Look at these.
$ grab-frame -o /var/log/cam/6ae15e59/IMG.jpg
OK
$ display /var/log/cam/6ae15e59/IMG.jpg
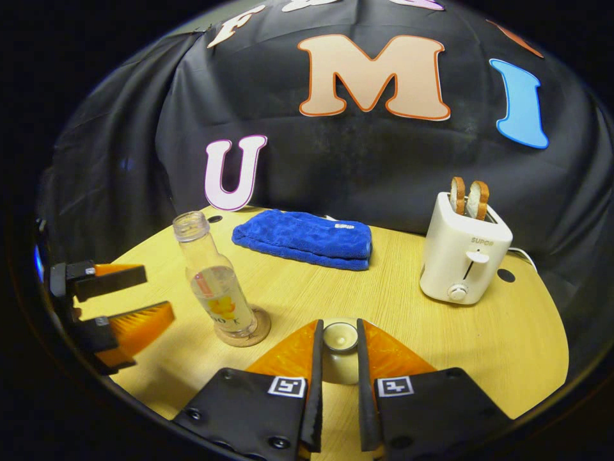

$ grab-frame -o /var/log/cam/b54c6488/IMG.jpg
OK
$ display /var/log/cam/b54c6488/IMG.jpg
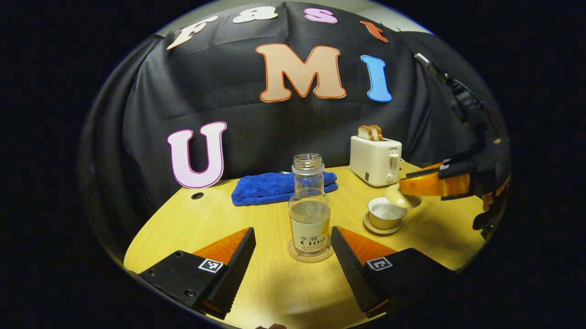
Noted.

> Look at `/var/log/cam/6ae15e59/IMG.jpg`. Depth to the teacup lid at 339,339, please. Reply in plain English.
About 12.0 cm from the camera.
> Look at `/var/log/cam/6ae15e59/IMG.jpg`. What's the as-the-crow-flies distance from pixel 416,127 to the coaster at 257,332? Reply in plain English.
They're about 57.1 cm apart.
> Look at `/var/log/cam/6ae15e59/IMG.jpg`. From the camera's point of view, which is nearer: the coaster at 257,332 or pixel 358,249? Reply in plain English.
I'd say the coaster at 257,332.
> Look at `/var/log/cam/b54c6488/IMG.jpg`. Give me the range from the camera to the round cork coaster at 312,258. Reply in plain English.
Estimated at 19.2 cm.
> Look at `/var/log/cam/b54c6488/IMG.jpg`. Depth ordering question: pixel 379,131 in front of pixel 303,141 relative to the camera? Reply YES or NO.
YES
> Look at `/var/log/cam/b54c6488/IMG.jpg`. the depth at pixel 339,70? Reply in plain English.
46.5 cm.
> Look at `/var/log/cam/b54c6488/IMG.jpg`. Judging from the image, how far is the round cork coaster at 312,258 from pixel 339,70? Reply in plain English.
Roughly 70.4 cm in a straight line.
